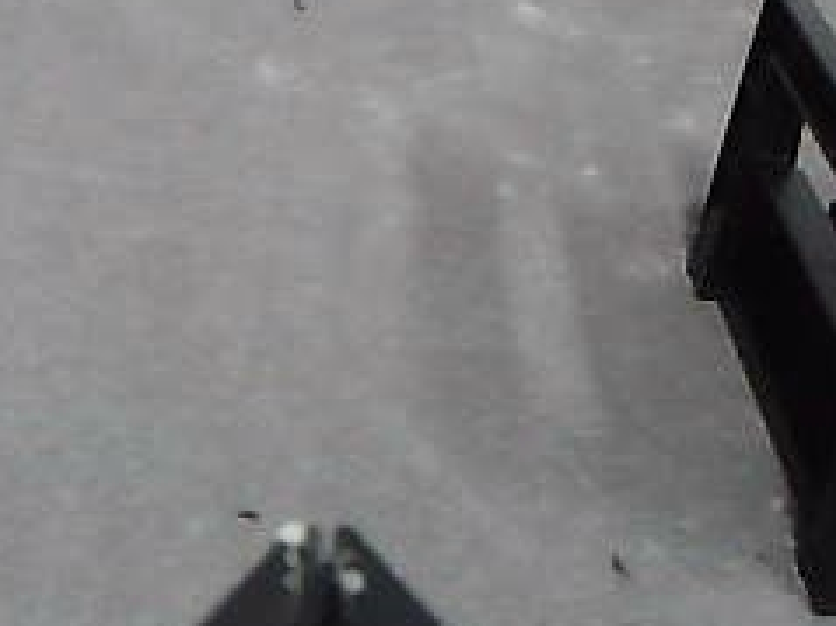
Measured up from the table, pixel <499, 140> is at zero centimetres.
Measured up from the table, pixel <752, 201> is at three centimetres.
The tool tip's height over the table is twelve centimetres.
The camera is twenty-one centimetres above the table.
